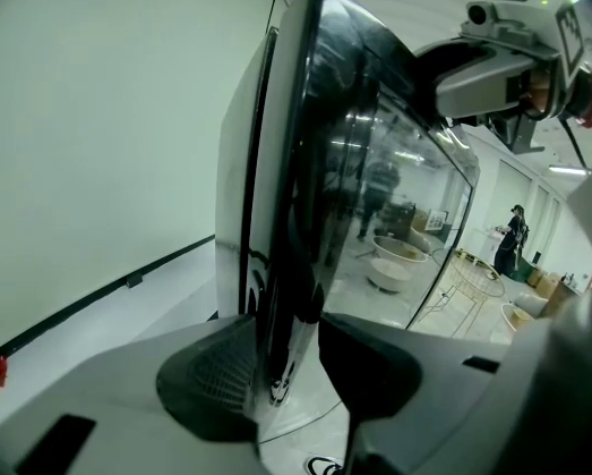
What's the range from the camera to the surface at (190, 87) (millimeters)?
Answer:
526 mm
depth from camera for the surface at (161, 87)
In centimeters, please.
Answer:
40.7 cm
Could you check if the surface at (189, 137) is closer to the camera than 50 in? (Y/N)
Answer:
Y
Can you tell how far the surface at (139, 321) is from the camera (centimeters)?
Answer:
47.9 cm
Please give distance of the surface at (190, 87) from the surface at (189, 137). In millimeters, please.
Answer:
235 mm
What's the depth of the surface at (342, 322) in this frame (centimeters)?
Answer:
8.3 cm
